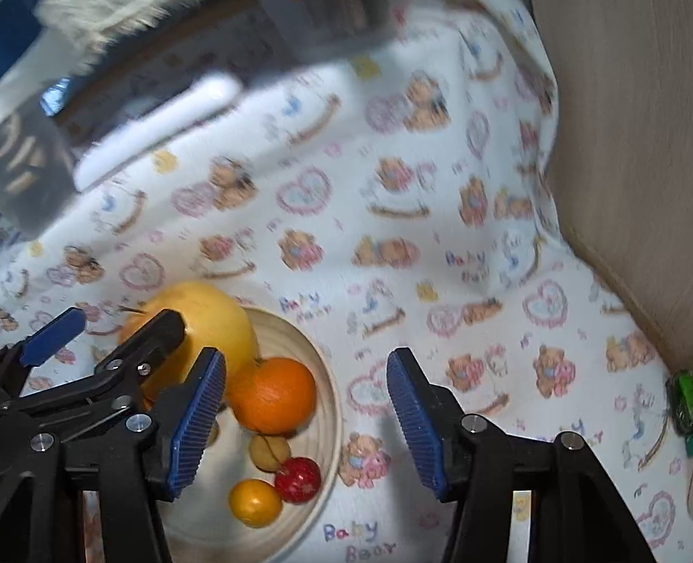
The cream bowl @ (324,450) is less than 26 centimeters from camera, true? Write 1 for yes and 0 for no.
1
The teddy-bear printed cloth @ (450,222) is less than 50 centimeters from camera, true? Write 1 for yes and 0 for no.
1
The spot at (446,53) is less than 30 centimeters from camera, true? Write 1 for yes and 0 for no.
1
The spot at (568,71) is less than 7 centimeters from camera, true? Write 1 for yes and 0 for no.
0
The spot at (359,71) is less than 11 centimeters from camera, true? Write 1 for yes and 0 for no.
0
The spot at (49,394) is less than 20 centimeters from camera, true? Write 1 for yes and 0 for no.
1
